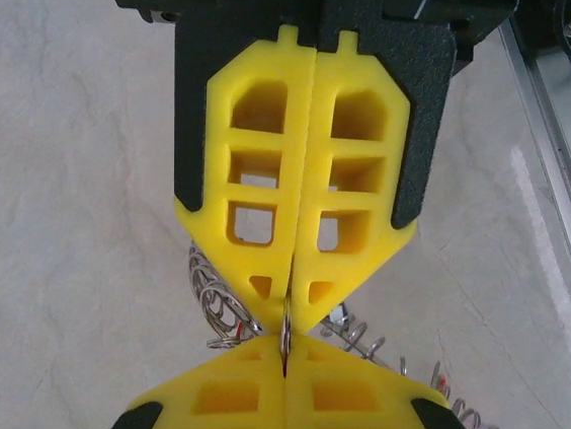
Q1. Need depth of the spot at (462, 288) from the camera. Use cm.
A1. 28.3

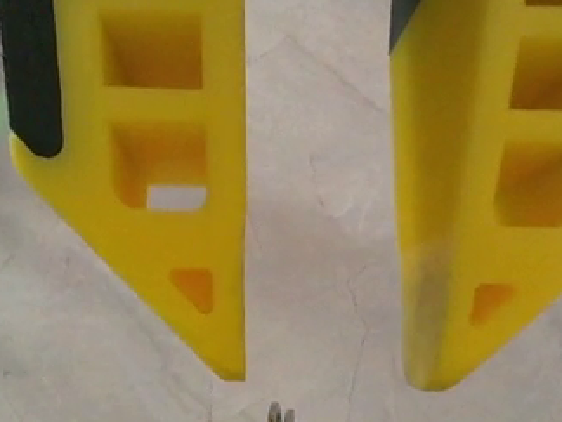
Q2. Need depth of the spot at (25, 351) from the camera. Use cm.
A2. 32.0

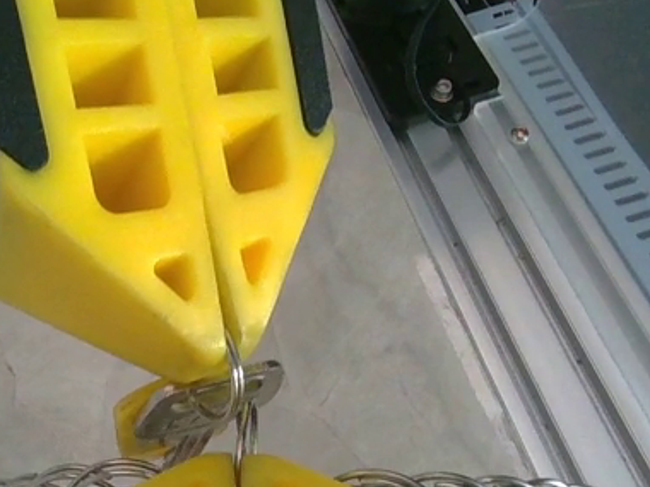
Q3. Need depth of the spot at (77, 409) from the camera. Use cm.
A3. 33.2

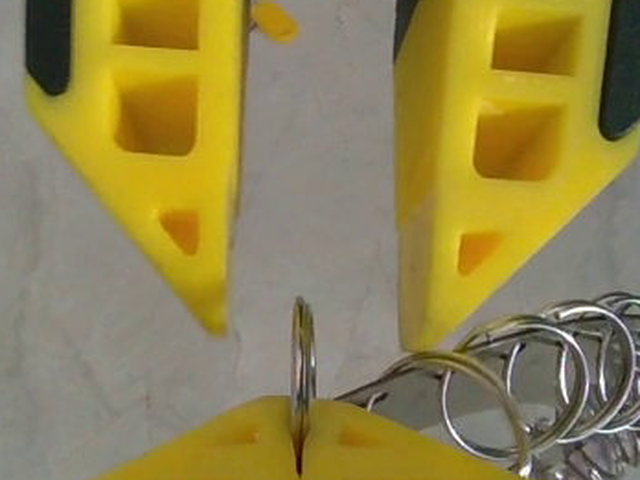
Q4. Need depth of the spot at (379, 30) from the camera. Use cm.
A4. 48.2

